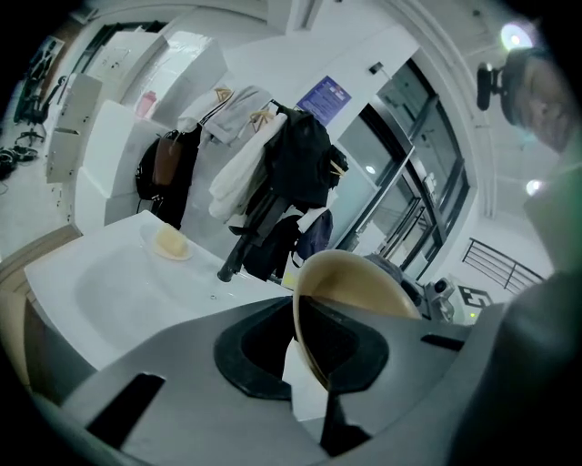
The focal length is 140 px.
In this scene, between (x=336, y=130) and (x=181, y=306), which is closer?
(x=181, y=306)

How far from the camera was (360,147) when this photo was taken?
145.6cm

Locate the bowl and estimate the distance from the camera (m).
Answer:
(359,294), 0.131 m

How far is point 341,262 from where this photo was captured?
12.7 cm

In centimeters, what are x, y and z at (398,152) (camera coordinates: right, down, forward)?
(142.9, -107.2, 146.3)

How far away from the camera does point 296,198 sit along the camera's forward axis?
2.267 feet

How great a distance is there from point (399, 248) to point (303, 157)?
2298mm

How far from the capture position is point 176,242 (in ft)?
0.988

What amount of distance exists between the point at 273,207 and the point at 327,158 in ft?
1.445

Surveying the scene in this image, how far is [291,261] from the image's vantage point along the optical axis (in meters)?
0.945

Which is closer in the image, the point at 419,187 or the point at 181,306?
the point at 181,306

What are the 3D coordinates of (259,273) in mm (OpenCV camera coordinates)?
(-227, 282, 861)

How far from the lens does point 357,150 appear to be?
1461mm

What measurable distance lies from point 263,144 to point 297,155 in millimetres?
186

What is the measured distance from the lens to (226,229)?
1.086m

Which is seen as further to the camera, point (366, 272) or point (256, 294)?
point (256, 294)

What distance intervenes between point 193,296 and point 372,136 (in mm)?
2212

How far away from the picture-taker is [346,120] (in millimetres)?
963
